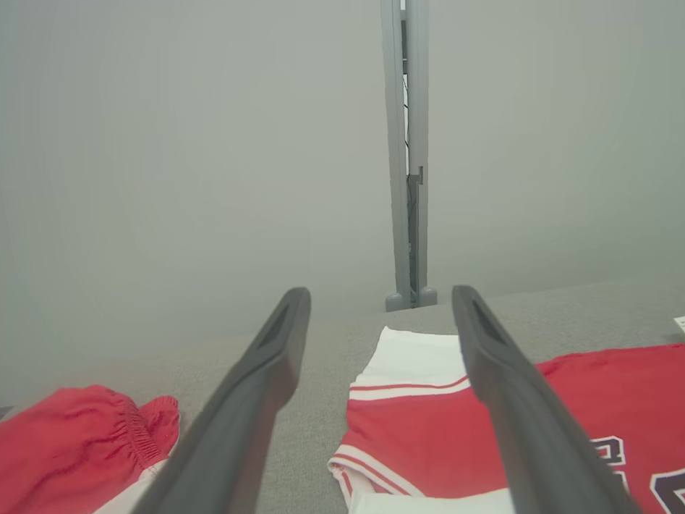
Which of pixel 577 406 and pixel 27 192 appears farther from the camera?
pixel 27 192

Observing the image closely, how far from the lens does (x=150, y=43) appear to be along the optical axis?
546 millimetres

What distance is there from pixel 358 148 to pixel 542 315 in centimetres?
39.3

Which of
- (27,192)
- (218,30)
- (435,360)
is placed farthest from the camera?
(27,192)

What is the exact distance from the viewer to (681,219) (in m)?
0.678

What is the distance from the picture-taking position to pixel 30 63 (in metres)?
0.551

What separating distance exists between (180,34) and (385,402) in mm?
573

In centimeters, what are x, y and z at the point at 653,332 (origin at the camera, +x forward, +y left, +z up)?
(32.6, -32.2, -7.8)

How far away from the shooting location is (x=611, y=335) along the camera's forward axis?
331 millimetres

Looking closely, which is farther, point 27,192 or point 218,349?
point 27,192

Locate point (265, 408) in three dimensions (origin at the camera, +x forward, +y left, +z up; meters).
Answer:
(0.074, 0.016, -0.031)

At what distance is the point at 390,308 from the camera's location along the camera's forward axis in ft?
2.414

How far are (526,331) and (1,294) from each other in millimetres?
884

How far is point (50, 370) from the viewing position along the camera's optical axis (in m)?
0.772

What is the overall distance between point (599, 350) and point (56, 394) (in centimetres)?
46.2

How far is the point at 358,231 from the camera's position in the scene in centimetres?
67.1

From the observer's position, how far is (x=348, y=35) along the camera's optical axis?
1.794 feet

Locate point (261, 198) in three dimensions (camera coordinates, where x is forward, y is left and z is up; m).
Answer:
(0.642, 0.138, 0.100)

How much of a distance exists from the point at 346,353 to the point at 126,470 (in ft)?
0.658

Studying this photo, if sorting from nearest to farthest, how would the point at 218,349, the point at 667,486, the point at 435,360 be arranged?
the point at 667,486 < the point at 435,360 < the point at 218,349

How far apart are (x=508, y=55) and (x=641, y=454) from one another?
59.1cm

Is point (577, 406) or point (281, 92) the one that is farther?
point (281, 92)

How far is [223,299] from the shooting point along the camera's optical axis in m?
0.720
